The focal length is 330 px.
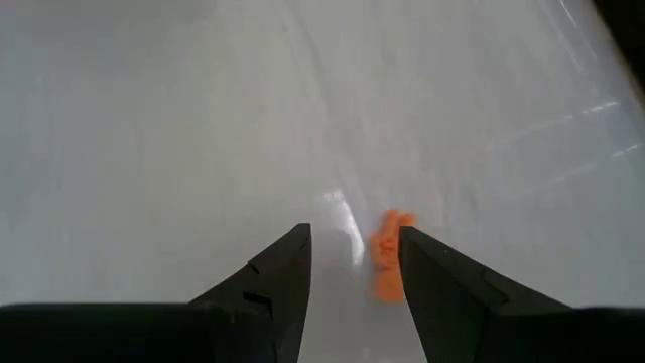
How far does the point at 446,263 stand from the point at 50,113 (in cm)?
20.6

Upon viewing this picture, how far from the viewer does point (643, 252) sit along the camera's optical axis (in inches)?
6.28

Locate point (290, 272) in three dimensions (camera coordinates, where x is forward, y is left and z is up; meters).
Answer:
(0.073, 0.008, -0.020)

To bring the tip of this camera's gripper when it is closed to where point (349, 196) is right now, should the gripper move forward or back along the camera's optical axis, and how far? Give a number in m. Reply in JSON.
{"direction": "forward", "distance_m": 0.053}

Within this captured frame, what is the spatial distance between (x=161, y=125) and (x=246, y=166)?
5.1cm

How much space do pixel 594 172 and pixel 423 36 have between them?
120 mm

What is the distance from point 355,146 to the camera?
0.560 ft

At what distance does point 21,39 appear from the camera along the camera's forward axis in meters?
0.181

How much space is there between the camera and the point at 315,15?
195 millimetres

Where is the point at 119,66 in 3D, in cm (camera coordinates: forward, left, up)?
(18.0, 11.5, 6.6)

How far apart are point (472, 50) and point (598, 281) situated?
138mm

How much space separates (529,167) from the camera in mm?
171

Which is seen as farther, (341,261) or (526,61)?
(526,61)

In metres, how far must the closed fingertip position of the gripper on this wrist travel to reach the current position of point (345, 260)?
0.048

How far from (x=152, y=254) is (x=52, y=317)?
130 millimetres

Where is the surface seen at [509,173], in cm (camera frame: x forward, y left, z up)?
(16.9, -9.7, 0.5)

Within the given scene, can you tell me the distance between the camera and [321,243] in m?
0.155

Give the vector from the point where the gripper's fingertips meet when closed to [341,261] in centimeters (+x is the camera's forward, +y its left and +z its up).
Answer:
(4.4, 0.3, -1.8)

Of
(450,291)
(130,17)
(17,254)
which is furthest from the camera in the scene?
(130,17)

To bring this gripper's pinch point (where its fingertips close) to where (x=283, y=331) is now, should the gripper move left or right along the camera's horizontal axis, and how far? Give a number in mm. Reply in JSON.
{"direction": "left", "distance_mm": 19}

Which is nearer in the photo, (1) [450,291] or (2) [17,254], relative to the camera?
(1) [450,291]

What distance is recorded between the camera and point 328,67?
0.605ft

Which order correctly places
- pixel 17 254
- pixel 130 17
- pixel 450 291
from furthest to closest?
pixel 130 17, pixel 17 254, pixel 450 291

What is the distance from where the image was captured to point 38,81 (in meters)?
0.175

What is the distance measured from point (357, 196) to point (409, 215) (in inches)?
1.09

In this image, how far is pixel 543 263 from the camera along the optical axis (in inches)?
6.14
